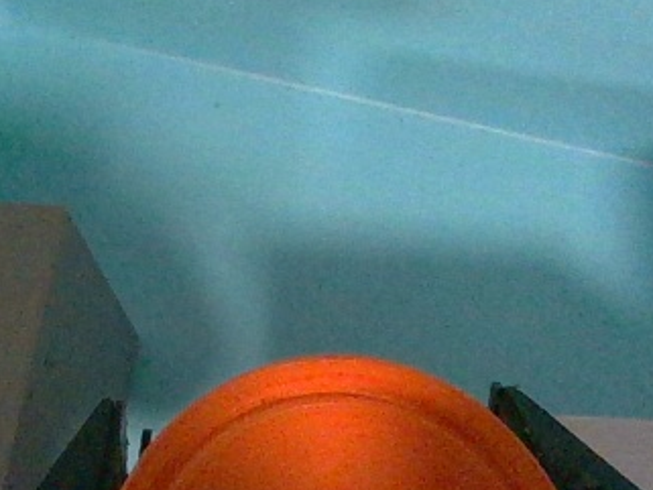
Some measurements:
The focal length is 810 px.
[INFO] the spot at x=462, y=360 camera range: 0.233 m
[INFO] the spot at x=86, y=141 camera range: 0.256 m
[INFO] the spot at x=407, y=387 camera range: 0.081 m
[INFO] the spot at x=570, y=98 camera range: 0.249 m
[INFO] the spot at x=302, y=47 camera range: 0.257 m
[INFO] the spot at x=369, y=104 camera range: 0.266 m
